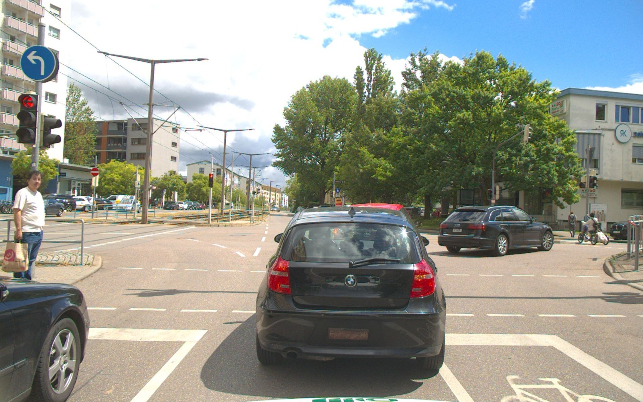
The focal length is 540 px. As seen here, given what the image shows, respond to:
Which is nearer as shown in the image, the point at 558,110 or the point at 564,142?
the point at 564,142

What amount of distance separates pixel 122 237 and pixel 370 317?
1923 cm

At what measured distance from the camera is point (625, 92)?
1695 inches

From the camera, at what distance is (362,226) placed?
4595mm

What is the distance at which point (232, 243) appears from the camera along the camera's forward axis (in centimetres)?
1923

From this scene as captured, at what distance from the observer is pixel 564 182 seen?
3612 cm

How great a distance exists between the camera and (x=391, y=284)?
14.2 feet

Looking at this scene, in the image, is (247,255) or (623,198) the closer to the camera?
(247,255)

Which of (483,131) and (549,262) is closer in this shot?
(549,262)

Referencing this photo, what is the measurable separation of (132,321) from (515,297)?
585 centimetres

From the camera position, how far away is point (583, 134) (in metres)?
41.9

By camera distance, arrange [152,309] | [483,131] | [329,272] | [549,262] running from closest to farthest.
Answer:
[329,272] → [152,309] → [549,262] → [483,131]

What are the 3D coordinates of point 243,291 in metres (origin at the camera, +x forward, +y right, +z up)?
(8.89, -1.37, -1.47)

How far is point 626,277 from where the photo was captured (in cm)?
1111

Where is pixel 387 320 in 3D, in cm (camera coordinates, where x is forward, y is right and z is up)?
(430, 48, -92)

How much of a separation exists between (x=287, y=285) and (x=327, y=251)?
68 centimetres

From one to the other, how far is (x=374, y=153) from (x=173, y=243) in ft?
111

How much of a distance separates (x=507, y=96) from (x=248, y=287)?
105 ft

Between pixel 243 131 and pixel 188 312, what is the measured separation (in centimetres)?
5716

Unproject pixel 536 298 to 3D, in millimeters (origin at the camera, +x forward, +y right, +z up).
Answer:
(8614, 3338, -1538)

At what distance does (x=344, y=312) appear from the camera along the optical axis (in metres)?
4.29

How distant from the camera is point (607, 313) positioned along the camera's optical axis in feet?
24.9

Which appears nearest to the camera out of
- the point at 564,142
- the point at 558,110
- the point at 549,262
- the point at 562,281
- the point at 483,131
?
the point at 562,281
